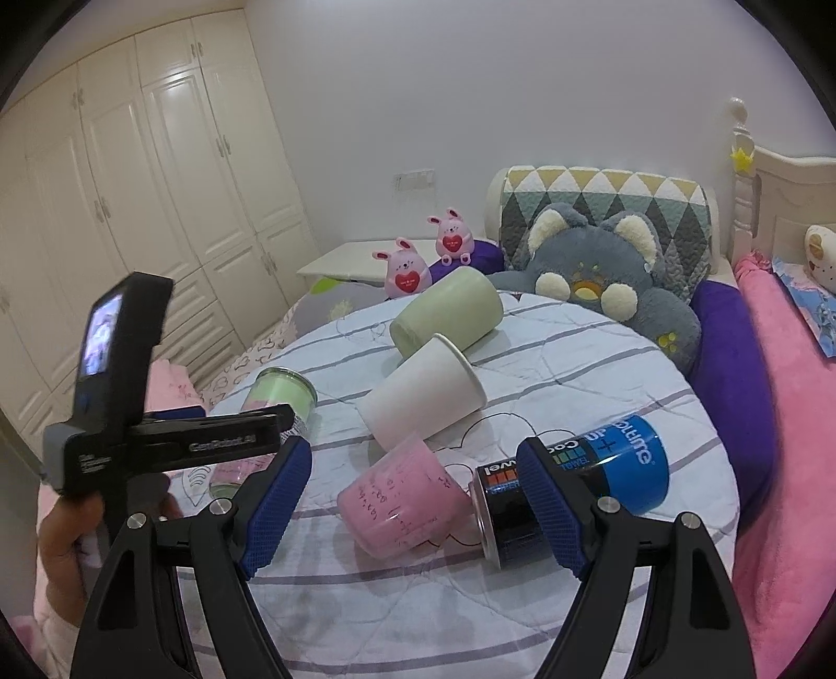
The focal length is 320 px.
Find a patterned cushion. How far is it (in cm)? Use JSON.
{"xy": [601, 194], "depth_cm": 72.4}
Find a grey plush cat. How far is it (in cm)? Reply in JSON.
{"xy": [601, 282], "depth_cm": 67.7}
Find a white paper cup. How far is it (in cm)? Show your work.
Location: (426, 392)
Edge pixels: (364, 423), (470, 364)
Apparent size = √((470 - 364)² + (423 - 364)²) = 121 px
Real size ≈ 9.0 cm
Depth = focal length × real size / apparent size = 320 × 9.0 / 121 = 23.8 cm
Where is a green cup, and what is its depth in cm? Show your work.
Location: (447, 314)
Edge pixels: (399, 351), (494, 286)
Apparent size = √((494 - 399)² + (351 - 286)²) = 115 px
Real size ≈ 12.1 cm
Depth = focal length × real size / apparent size = 320 × 12.1 / 115 = 33.7 cm
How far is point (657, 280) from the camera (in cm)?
61.7
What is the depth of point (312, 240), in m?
2.029
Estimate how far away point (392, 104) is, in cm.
108.5
